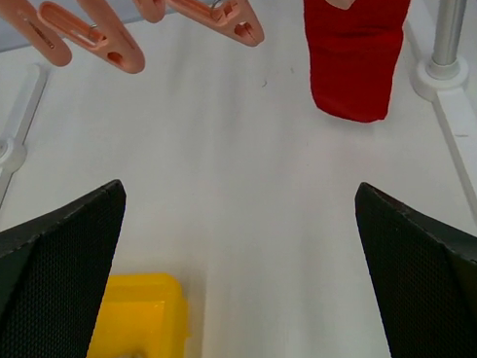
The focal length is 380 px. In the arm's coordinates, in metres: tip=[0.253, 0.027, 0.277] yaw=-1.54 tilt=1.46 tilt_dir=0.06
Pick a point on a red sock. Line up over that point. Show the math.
Red sock: at (355, 43)
Spot straight below the gripper: (325, 308)
Error right in the picture ≈ 0.066 m
Error up in the picture ≈ 0.186 m
Picture right, in the arm's axes = (cos(yaw), sin(yaw)) = (cos(-1.54), sin(-1.54)) = (0.031, -1.000)
Picture up, in the arm's axes = (-sin(yaw), cos(yaw)) = (1.000, 0.031)
Move = error right · picture right + error up · picture up = 0.066 · (0.031, -1.000) + 0.186 · (1.000, 0.031) = (0.188, -0.060) m
New position = tip + move = (0.253, 0.027) + (0.188, -0.060) = (0.441, -0.033) m
Distance to move = √(0.188² + (-0.060)²) = 0.197 m
Lined up to begin with (within 0.02 m)? 0.197 ≥ 0.02, so no
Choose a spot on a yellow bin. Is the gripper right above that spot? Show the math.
Yellow bin: at (143, 312)
Spot straight below the gripper: (325, 308)
Error right in the picture ≈ -0.193 m
Error up in the picture ≈ 0.004 m
Picture right, in the arm's axes = (cos(yaw), sin(yaw)) = (cos(-1.54), sin(-1.54)) = (0.031, -1.000)
Picture up, in the arm's axes = (-sin(yaw), cos(yaw)) = (1.000, 0.031)
Move = error right · picture right + error up · picture up = -0.193 · (0.031, -1.000) + 0.004 · (1.000, 0.031) = (-0.002, 0.193) m
New position = tip + move = (0.253, 0.027) + (-0.002, 0.193) = (0.251, 0.220) m
Distance to move = √((-0.002)² + 0.193²) = 0.193 m
Lined up (within 0.02 m)? 0.193 ≥ 0.02, so no
